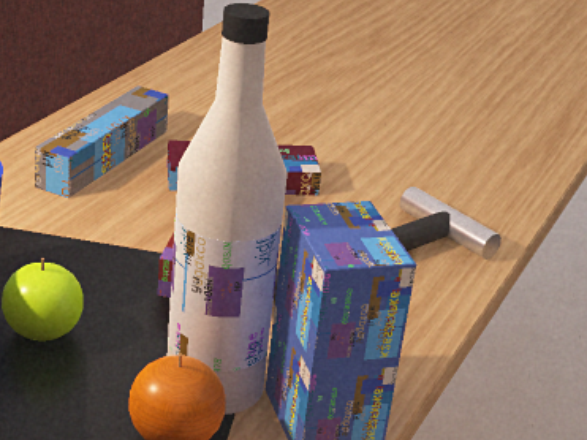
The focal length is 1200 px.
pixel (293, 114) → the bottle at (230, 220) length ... 596 millimeters
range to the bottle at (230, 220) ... 813 millimeters
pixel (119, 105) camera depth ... 1259 millimeters
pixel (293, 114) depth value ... 1395 millimeters
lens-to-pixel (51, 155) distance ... 1150 millimeters
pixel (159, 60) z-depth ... 1498 millimeters
